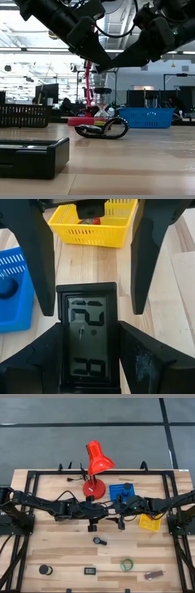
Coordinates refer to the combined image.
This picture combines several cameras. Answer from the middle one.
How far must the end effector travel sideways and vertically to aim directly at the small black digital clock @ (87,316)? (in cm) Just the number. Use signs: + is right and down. -0.3, -1.1
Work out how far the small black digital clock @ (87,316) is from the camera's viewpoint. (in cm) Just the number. 10.0
